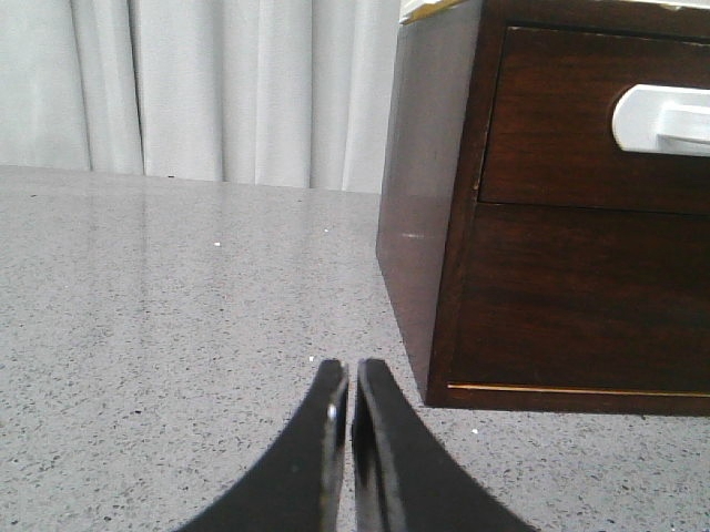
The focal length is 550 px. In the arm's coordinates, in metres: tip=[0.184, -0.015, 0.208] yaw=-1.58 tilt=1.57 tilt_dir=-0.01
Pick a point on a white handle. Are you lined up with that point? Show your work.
White handle: at (667, 119)
Spot straight below the gripper: below the picture
Gap right in the picture ≈ 0.142 m
Gap up in the picture ≈ 0.154 m
Picture right, in the arm's axes = (cos(yaw), sin(yaw)) = (cos(-1.58), sin(-1.58)) = (-0.009, -1.000)
Picture up, in the arm's axes = (-sin(yaw), cos(yaw)) = (1.000, -0.009)
Move = gap right × picture right + gap up × picture up = 0.142 × (-0.009, -1.000) + 0.154 × (1.000, -0.009) = (0.153, -0.143) m
Goal = tip + move = (0.184, -0.015) + (0.153, -0.143) = (0.337, -0.158) m
Distance to move = √(0.153² + (-0.143)²) = 0.209 m
Lined up (within 0.02 m)? 0.209 ≥ 0.02, so no
